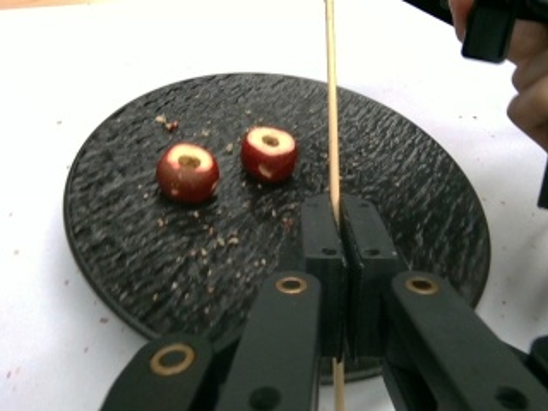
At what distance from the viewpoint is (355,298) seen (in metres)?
0.078

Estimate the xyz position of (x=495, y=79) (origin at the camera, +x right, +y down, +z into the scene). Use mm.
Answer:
(232, -132, 372)

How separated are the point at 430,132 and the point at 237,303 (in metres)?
0.217

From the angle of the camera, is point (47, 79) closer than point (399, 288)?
No

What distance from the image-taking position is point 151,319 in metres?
0.132

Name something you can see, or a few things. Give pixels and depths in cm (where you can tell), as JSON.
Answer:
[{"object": "skewer", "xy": [331, 103]}, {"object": "dark round plate", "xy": [131, 283], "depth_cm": 14.3}]

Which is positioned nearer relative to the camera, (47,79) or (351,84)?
(47,79)

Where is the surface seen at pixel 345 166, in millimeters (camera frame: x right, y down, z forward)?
(44, -24, 225)

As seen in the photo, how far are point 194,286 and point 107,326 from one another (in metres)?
0.038

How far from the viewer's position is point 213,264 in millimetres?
162

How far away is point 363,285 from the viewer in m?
0.075

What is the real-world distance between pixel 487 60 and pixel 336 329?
134mm

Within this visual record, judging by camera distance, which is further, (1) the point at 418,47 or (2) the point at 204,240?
(1) the point at 418,47

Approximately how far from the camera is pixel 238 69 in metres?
0.309

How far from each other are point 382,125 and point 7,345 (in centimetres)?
22.6

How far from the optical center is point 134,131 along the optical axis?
8.16 inches

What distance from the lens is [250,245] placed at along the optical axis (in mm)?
175

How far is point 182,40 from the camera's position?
33.2 centimetres
